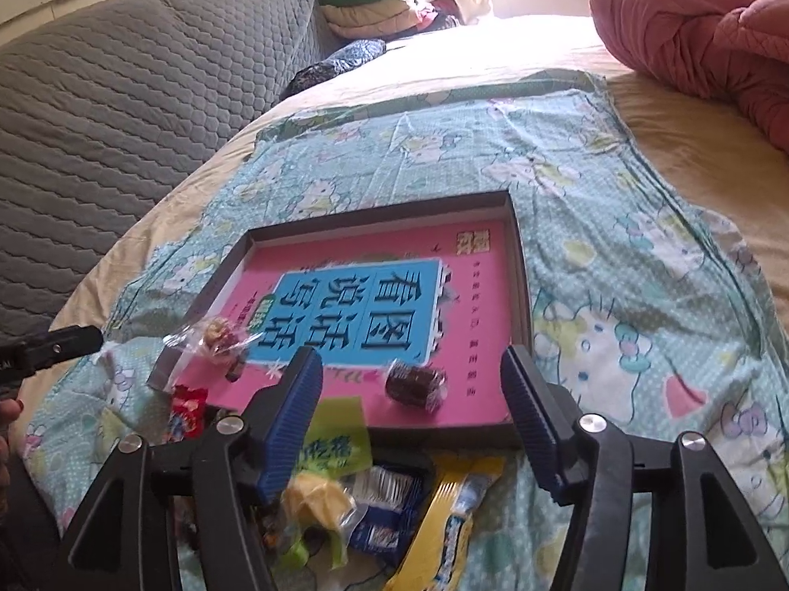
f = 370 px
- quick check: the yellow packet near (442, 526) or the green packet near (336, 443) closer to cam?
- It's the yellow packet.
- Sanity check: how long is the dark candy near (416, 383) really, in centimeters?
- My estimate is 3.7 centimeters.
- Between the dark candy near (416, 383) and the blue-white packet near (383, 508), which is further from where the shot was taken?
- The dark candy, it's more distant.
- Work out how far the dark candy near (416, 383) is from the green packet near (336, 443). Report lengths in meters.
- Roughly 0.056 meters.
